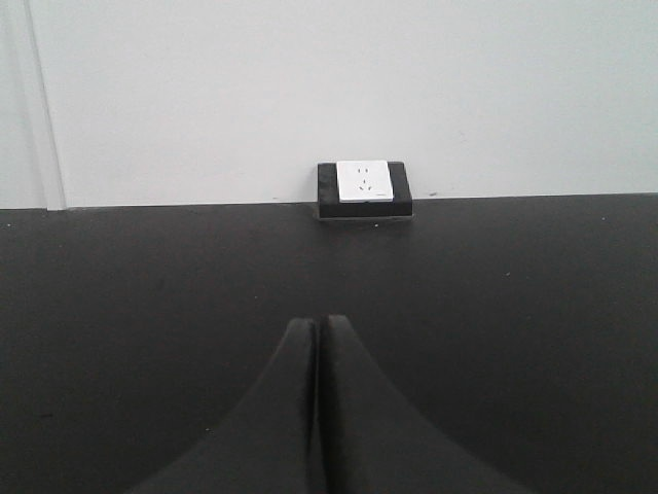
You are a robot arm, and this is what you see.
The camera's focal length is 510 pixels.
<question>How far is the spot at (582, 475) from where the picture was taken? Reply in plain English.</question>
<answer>In camera coordinates, the spot at (582, 475) has a depth of 322 millimeters.</answer>
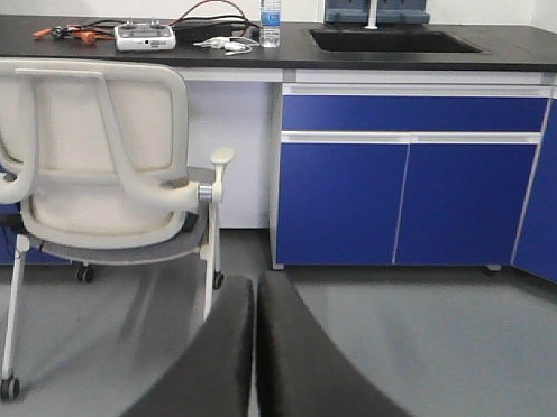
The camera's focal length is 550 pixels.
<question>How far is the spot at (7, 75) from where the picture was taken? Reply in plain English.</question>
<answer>In camera coordinates, the spot at (7, 75) has a depth of 1011 millimeters.</answer>
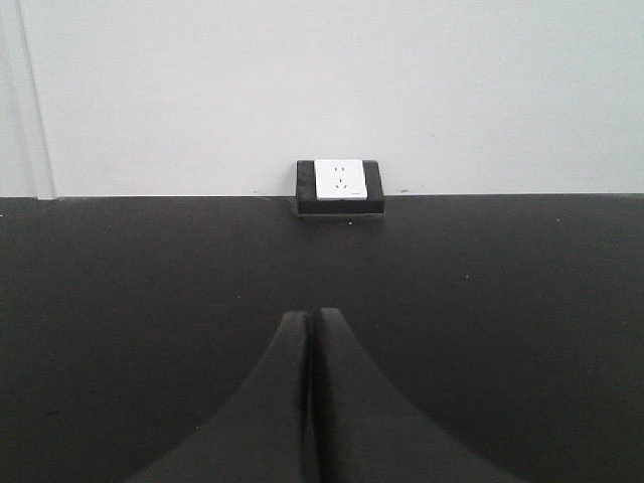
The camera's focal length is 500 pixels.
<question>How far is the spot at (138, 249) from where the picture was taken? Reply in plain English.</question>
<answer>In camera coordinates, the spot at (138, 249) has a depth of 698 millimeters.</answer>
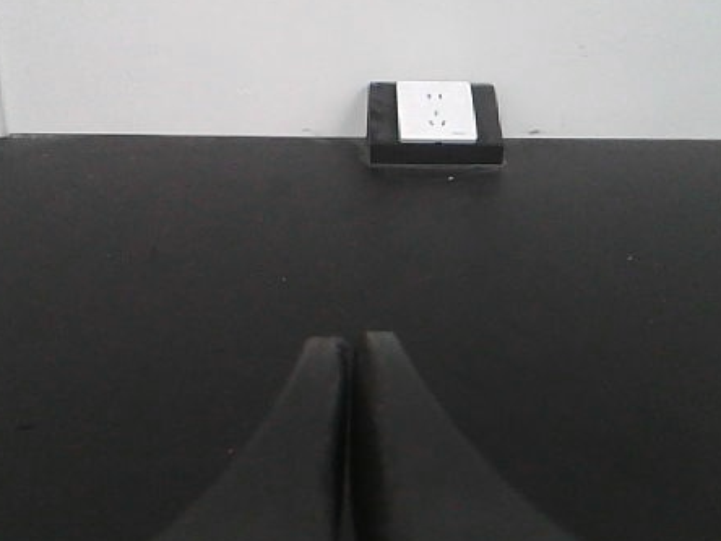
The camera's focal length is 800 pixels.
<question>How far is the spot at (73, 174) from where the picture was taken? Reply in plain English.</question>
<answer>In camera coordinates, the spot at (73, 174) has a depth of 822 millimeters.</answer>
